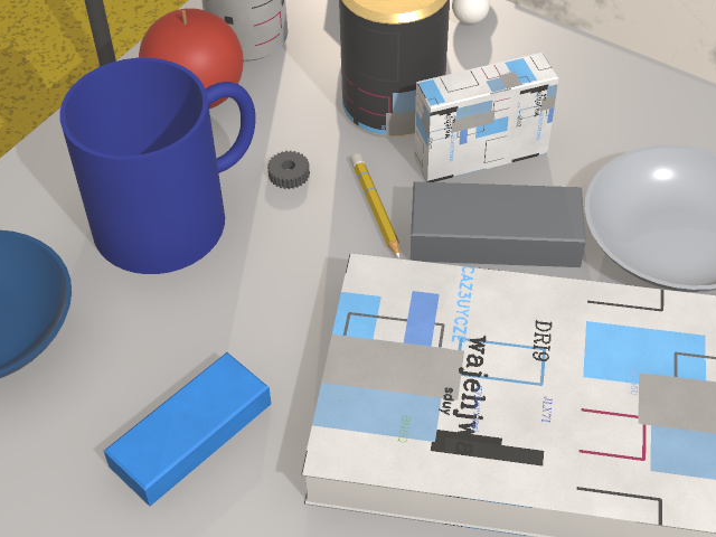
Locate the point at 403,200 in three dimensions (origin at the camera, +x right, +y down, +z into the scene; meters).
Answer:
(0.031, -0.046, 0.829)

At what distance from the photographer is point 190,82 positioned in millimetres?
759

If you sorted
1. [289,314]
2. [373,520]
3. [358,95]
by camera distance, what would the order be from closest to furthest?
1. [373,520]
2. [289,314]
3. [358,95]

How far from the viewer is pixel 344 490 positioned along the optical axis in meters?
0.668

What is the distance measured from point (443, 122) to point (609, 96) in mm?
161

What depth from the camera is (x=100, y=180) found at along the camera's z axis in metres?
0.729

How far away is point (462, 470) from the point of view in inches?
25.96

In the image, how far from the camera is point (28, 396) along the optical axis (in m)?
0.733

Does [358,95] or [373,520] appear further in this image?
[358,95]

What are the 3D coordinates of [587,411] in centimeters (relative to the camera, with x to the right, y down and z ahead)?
(12.8, 8.0, 68.2)

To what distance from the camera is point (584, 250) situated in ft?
2.622

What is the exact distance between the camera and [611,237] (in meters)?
0.794

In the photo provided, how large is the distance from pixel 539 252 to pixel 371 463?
19.7 cm

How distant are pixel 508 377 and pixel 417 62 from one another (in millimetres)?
236

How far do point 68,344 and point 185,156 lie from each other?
14.1 cm

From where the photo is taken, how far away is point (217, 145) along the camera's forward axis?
865 mm

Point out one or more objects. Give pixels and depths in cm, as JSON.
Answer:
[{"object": "bowl", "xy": [682, 218], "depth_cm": 81.0}, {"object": "pencil", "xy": [375, 204], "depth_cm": 81.7}, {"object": "block", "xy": [188, 429], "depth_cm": 69.2}, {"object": "mug", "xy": [161, 187], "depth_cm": 73.3}]
